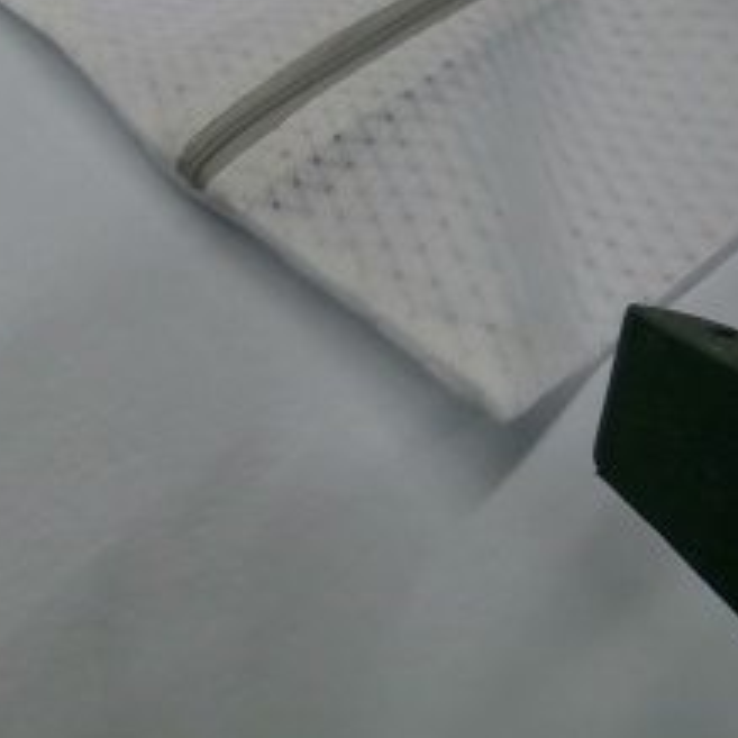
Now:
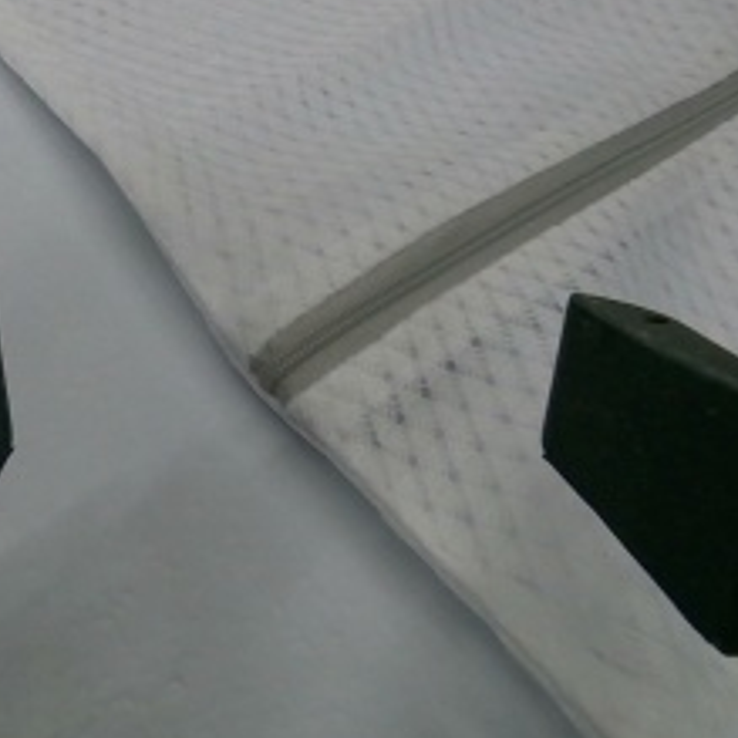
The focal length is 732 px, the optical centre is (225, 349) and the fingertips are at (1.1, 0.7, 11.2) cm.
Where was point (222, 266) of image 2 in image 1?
[150, 97]
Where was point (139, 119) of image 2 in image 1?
[84, 4]
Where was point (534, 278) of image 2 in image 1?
[412, 62]
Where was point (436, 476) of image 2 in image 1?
[326, 220]
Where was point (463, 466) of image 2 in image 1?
[347, 209]
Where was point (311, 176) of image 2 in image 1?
[226, 21]
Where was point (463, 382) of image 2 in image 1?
[347, 147]
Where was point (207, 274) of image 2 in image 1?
[138, 105]
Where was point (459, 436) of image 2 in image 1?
[345, 187]
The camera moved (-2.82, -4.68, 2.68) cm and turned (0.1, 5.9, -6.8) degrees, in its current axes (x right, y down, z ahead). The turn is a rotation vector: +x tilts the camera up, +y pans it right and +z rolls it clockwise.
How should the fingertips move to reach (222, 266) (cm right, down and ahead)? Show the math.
In image 1: (150, 97)
Lens distortion: small
Corrected for the turn = (150, 97) rotated by (-0.1, -5.9, 6.8) degrees = (104, 83)
Disparity in y = 83 - 266 = -183 px
Pixels from centre = 83 - 349 = -266 px
Depth = (focal length × move down - pixels from centre × move ahead) / disparity = (732 × (-4.68) - (-266) × 2.68) / (-183) = (-3425.76 - (-712.88)) / (-183) = -2712.88 / (-183) = 14.8 cm
Right of the camera = (x - centre x) × depth / focal length = (222 - 225) × 14.8 / 732 = -0.1 cm
Down from the camera = (y - centre y) × depth / focal length = (266 - 349) × 14.8 / 732 = -1.7 cm
From the fingertips = (right, down, depth) - fingertips = (-0.1, -1.7, 14.8) - (1.1, 0.7, 11.2) = (-1.2, -2.4, 3.6) cm
Between the fingers? no
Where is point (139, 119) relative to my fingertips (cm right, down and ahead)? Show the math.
In image 1: (84, 4)
Lens distortion: small
Corrected for the turn = (84, 4) rotated by (-0.1, -5.9, 6.8) degrees = (48, -21)
Disparity in y = -21 - 119 = -140 px
Pixels from centre = -21 - 349 = -370 px
Depth = (focal length × move down - pixels from centre × move ahead) / disparity = (732 × (-4.68) - (-370) × 2.68) / (-140) = (-3425.76 - (-991.6)) / (-140) = -2434.16 / (-140) = 17.4 cm
Right of the camera = (x - centre x) × depth / focal length = (139 - 225) × 17.4 / 732 = -2.0 cm
Down from the camera = (y - centre y) × depth / focal length = (119 - 349) × 17.4 / 732 = -5.5 cm
From the fingertips = (right, down, depth) - fingertips = (-2.0, -5.5, 17.4) - (1.1, 0.7, 11.2) = (-3.1, -6.2, 6.2) cm
Between the fingers? no
